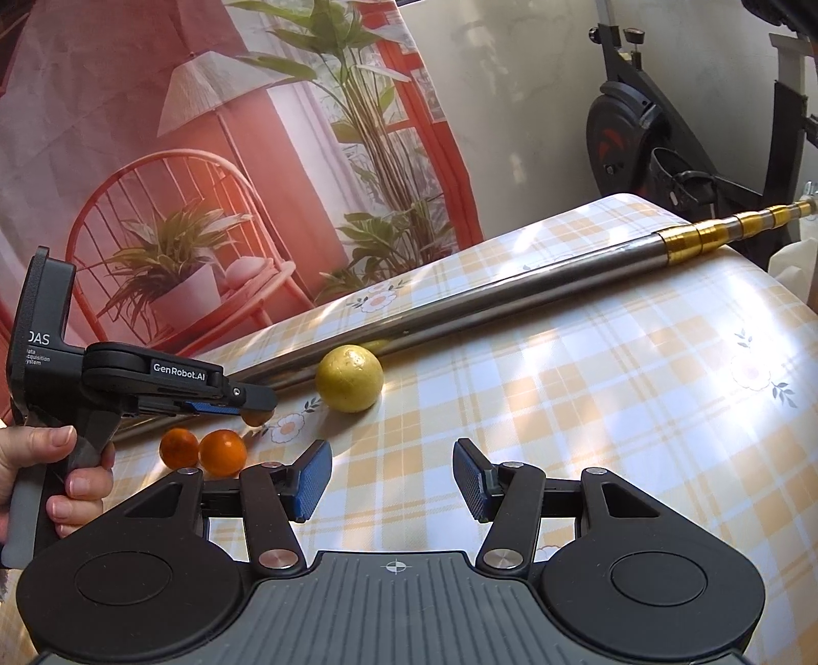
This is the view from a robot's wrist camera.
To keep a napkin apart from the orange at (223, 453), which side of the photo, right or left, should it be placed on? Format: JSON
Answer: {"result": "right"}
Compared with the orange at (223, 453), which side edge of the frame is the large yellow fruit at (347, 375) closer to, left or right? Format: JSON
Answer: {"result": "right"}
